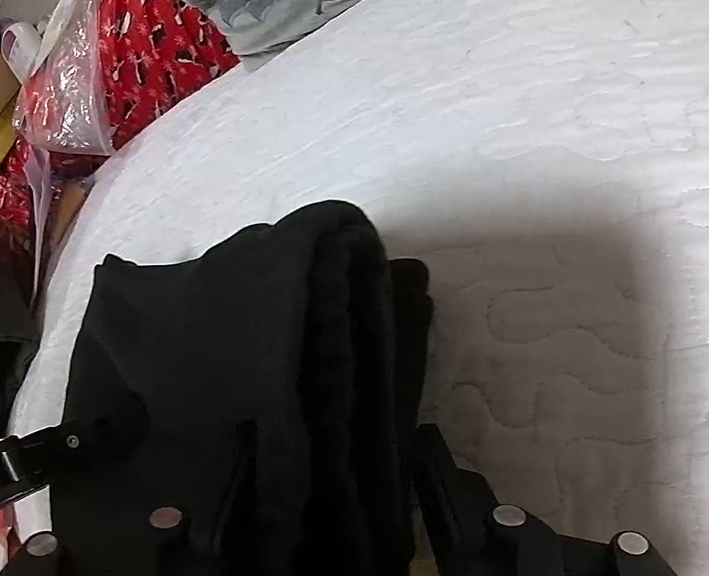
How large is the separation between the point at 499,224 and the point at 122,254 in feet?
1.054

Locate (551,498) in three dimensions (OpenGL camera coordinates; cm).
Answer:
(5.0, -5.2, -9.1)

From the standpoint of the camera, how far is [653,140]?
11.3cm

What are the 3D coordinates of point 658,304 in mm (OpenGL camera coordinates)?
(82, -3, -96)

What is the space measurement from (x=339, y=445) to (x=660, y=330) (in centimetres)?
8.7

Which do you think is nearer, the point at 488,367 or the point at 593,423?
the point at 593,423

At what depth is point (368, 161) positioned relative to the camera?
18.7 cm

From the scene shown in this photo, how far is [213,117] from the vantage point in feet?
1.120

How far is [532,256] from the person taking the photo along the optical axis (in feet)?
0.405

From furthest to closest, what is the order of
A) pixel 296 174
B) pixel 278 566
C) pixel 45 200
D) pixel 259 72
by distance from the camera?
pixel 45 200 → pixel 259 72 → pixel 296 174 → pixel 278 566

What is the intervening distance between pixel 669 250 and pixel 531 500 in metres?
0.079

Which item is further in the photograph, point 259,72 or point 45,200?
point 45,200

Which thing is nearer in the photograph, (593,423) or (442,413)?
(593,423)

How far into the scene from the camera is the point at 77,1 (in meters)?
0.430

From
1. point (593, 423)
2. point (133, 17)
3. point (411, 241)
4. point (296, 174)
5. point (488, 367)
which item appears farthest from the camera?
point (133, 17)

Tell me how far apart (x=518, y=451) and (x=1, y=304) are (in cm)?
64.1

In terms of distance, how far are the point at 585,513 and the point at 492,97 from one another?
15.3 centimetres

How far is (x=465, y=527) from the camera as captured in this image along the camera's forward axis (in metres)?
0.070

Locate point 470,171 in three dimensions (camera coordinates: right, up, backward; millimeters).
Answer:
(43, 43, -151)

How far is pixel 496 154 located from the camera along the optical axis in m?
0.148

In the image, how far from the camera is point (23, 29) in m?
0.601

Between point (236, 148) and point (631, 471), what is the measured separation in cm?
28.6

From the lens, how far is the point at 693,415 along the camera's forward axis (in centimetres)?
8.0
